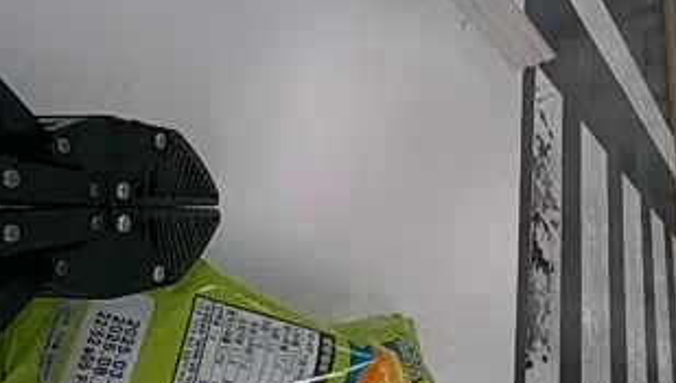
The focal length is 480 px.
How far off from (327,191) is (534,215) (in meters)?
2.278

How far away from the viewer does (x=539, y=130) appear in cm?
254.3

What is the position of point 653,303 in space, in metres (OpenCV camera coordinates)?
(2.732, 0.969, 3.918)

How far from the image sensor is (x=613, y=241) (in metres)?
3.316

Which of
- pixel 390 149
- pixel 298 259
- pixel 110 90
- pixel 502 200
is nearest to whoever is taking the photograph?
pixel 110 90

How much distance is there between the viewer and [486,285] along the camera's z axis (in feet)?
1.509

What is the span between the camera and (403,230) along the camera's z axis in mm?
380

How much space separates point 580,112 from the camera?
310.5 cm

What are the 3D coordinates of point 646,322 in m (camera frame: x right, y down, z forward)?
(2.544, 1.085, 3.725)

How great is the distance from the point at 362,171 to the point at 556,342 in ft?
8.073

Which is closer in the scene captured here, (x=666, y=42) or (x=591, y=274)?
(x=591, y=274)

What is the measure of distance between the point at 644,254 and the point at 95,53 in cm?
462.0

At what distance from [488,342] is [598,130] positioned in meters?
3.417

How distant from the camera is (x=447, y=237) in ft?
1.383

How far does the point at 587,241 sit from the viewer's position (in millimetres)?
2904

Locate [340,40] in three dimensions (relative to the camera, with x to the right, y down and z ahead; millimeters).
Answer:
(2, -113, 359)

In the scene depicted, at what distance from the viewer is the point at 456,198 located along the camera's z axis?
0.442m

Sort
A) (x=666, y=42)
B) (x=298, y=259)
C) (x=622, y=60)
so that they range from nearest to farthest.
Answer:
(x=298, y=259), (x=622, y=60), (x=666, y=42)

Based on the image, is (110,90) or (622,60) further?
(622,60)

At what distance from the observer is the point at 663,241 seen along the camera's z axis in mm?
4541

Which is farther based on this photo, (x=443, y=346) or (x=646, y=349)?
(x=646, y=349)

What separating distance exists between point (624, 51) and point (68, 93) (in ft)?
16.269

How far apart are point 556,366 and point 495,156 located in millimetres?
2285
